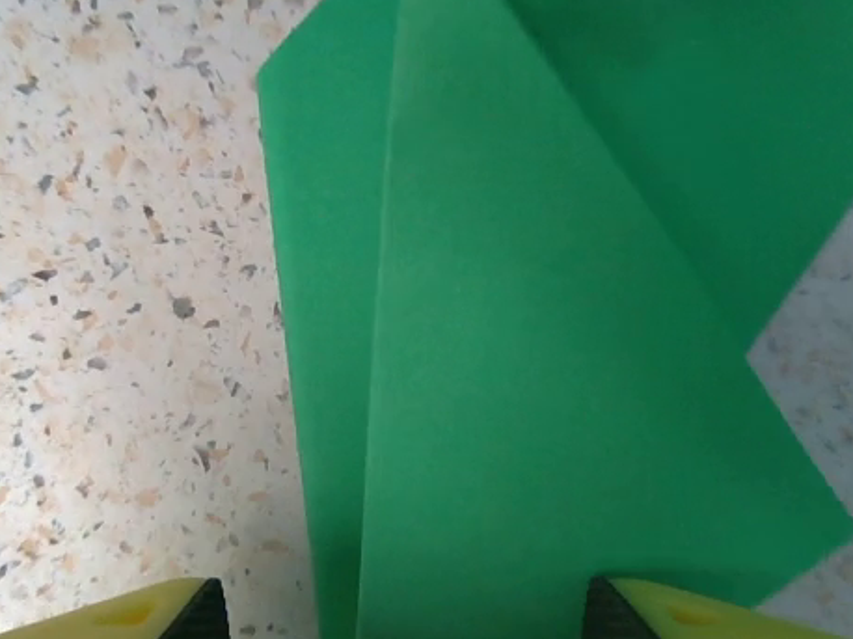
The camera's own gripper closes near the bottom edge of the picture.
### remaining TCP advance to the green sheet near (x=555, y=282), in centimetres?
The green sheet near (x=555, y=282) is 3.4 cm ahead.

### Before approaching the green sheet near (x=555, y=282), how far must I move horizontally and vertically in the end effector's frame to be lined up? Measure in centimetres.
Move the gripper 2.2 cm to the right and 3.2 cm up.

